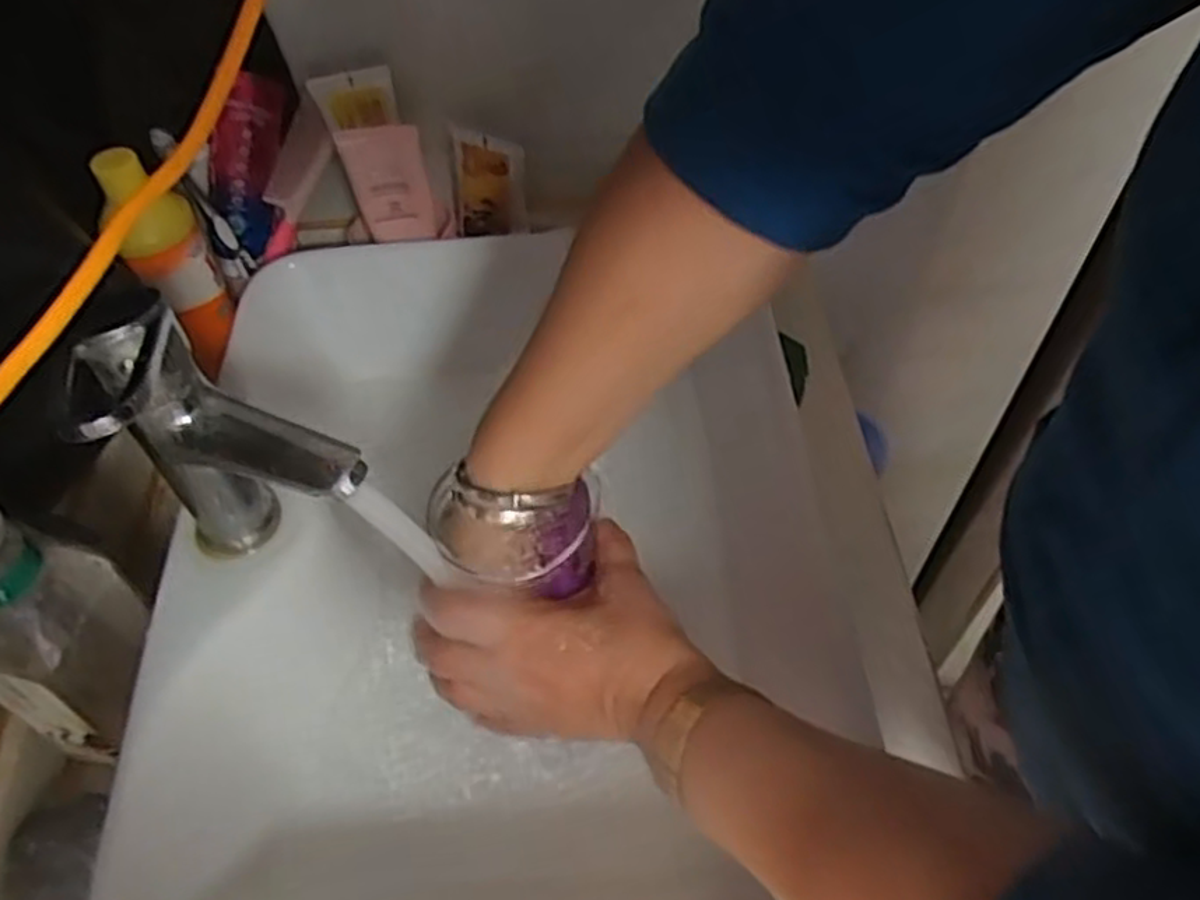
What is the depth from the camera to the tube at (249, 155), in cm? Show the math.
Edges: (260, 74), (239, 246)
True span parallel to the image plane: about 12.6 cm
Span in the image = sqrt((260 - 239)^2 + (246 - 74)^2) = 173 px
Focal length: about 890 px
Distance from the camera = focal length * true span / span in the image = 890 * 12.6 / 173 = 64.8 cm
